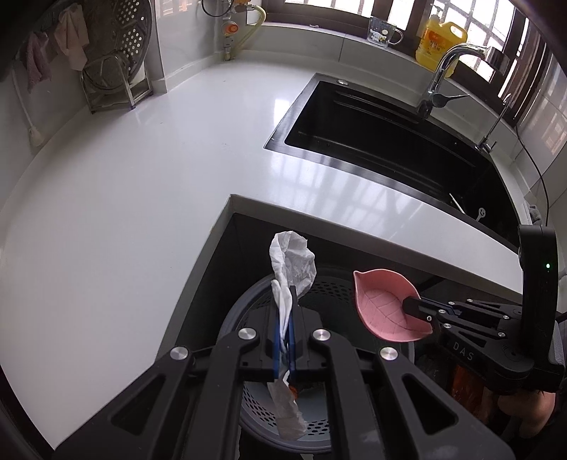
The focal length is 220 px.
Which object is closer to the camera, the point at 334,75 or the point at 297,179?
the point at 297,179

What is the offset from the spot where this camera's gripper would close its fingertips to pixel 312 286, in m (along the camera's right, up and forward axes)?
(0.046, -0.041, 0.198)

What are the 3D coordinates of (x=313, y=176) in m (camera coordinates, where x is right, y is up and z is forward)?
(0.038, 0.079, 0.272)

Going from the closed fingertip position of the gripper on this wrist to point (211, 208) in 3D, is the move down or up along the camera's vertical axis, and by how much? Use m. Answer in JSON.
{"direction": "up", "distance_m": 0.067}

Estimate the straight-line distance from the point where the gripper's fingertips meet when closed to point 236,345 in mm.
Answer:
64

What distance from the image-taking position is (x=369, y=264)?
303 millimetres

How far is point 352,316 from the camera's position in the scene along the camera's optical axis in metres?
0.364

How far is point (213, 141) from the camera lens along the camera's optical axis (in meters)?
0.294

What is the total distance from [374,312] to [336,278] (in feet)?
0.385

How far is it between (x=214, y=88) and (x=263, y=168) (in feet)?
1.048

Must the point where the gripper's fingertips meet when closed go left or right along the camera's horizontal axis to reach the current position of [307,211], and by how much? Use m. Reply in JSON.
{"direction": "right", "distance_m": 0.027}

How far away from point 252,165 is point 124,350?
10.46 inches

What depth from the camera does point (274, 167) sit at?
27.4 cm

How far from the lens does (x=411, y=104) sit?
0.493 m

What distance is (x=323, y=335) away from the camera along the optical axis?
0.076 metres

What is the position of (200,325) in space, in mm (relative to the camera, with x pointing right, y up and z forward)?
(-115, -122, 268)

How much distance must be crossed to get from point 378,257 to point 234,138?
0.278 meters

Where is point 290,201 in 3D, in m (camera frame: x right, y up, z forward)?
(0.008, 0.041, 0.248)

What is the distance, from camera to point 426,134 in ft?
1.611

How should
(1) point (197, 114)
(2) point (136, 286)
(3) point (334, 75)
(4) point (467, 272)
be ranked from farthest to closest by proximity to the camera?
1. (3) point (334, 75)
2. (1) point (197, 114)
3. (4) point (467, 272)
4. (2) point (136, 286)

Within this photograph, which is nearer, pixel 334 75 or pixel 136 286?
pixel 136 286

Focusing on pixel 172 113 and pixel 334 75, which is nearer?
pixel 172 113

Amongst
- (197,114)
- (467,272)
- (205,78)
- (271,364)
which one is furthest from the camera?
(205,78)

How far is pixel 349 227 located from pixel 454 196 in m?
0.669

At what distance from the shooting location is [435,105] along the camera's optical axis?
1.233ft

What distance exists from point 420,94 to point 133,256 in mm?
808

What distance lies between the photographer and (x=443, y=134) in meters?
0.464
